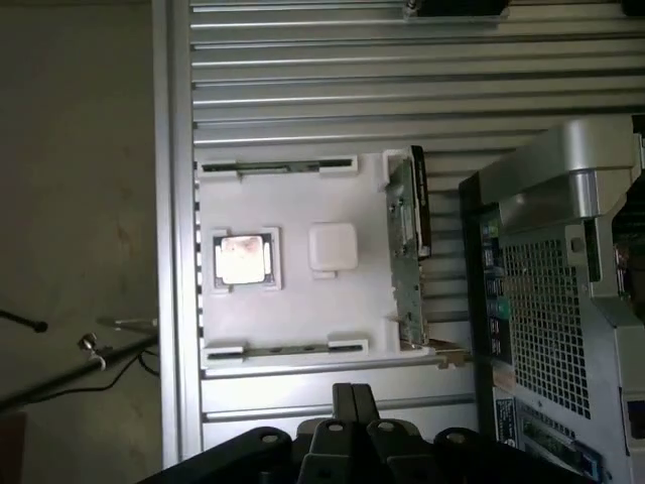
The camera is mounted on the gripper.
The white tray at (302, 308) nearer to the lens than the spot at pixel (151, 376)? (yes/no)
Yes.
I want the one farther from the camera, the spot at pixel (532, 295) or the spot at pixel (165, 21). Answer in a sentence.
Of the spot at pixel (532, 295) and the spot at pixel (165, 21), the camera is farther from the spot at pixel (165, 21).
camera-to-spot at pixel (196, 194) minus camera-to-spot at pixel (563, 362)? Answer in a sentence.
The difference in camera distance, the spot at pixel (196, 194) minus the spot at pixel (563, 362), is 118 mm.
closer one? the spot at pixel (583, 466) / the spot at pixel (81, 399)
Answer in a sentence.
Of the two, the spot at pixel (583, 466) and the spot at pixel (81, 399), the one nearest the camera is the spot at pixel (583, 466).
